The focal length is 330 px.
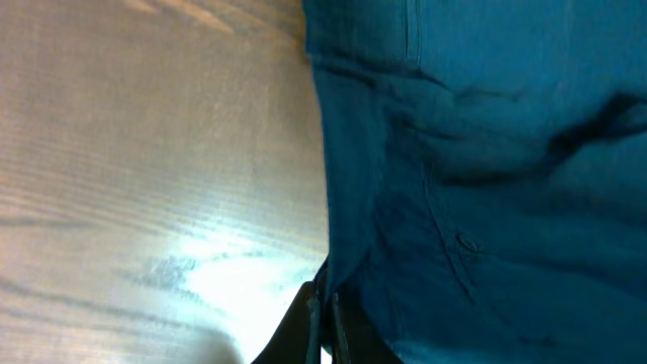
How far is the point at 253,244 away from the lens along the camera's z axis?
0.962 ft

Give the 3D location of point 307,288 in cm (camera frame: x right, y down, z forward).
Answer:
(-0.5, 2.8, 8.7)

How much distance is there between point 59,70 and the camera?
25.8 centimetres

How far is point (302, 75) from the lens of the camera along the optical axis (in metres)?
0.288

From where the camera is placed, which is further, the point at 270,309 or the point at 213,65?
the point at 270,309

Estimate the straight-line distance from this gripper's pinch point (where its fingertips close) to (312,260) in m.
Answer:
0.211

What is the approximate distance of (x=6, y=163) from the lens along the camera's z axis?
257 mm

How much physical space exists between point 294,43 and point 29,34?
8.07 inches

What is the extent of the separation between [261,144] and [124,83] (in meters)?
0.120

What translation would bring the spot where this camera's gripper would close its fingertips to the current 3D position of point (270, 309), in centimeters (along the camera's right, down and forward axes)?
(-5.1, 8.3, 20.5)

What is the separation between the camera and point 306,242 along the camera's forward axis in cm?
30.1

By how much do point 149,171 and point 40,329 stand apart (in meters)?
0.159

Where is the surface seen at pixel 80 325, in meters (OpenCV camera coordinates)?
(-0.209, 0.121, 0.276)

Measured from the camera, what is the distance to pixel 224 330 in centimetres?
29.6

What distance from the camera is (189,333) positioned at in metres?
0.291

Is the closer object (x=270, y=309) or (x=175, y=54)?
(x=175, y=54)

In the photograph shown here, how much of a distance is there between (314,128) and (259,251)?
0.394 ft

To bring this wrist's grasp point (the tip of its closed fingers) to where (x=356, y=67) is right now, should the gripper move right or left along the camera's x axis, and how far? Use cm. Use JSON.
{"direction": "right", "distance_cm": 2.7}

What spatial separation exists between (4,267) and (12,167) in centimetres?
8.2

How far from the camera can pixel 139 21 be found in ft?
0.865

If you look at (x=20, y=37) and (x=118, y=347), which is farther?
(x=118, y=347)

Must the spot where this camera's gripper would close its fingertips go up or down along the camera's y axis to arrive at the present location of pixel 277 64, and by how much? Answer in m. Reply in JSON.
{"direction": "up", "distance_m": 0.136}

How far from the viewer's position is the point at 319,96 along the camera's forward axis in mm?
288

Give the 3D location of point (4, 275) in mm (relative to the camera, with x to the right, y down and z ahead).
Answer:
(-261, 75, 264)

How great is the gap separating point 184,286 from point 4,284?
0.455 feet
